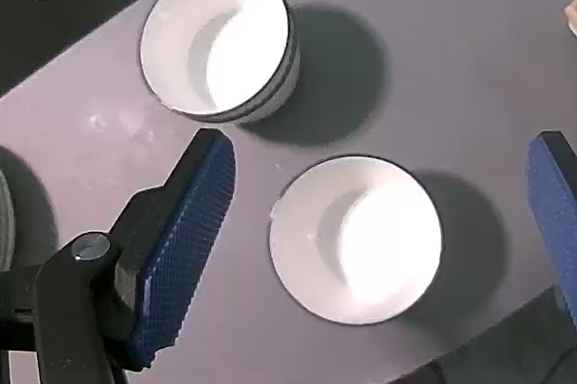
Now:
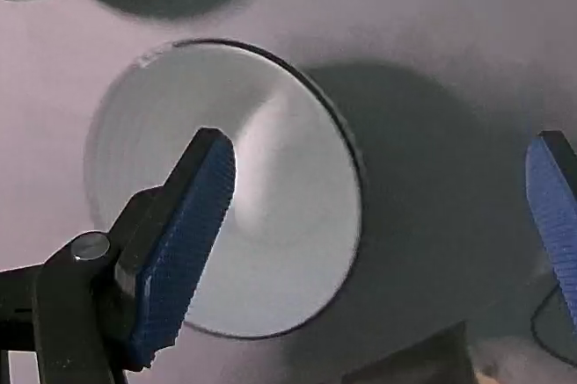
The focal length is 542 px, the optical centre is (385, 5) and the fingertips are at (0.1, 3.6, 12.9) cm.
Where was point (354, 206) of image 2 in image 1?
[438, 247]
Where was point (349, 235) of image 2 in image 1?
[429, 267]
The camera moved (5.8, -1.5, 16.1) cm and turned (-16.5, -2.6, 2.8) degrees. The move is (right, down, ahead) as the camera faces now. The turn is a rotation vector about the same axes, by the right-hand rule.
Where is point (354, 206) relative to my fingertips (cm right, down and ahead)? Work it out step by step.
Match in image 1: (438, 247)
Lens distortion: too large to triangulate
Depth by eye: about 16.6 cm
Right of the camera: about -1.0 cm
Down from the camera: about 6.5 cm
Offset = (right, down, depth) - fingertips = (-1.0, 6.5, 16.6) - (0.1, 3.6, 12.9) = (-1.1, 2.9, 3.7) cm
If I closed now, would that point be between the fingertips? no
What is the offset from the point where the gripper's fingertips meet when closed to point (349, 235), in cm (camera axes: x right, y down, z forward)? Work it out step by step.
Match in image 1: (429, 267)
Lens distortion: too large to triangulate
Depth by eye: about 16.8 cm
Right of the camera: about -1.2 cm
Down from the camera: about 7.6 cm
Offset = (right, down, depth) - fingertips = (-1.2, 7.6, 16.8) - (0.1, 3.6, 12.9) = (-1.3, 4.0, 3.9) cm
If I closed now, would that point be between the fingertips? no
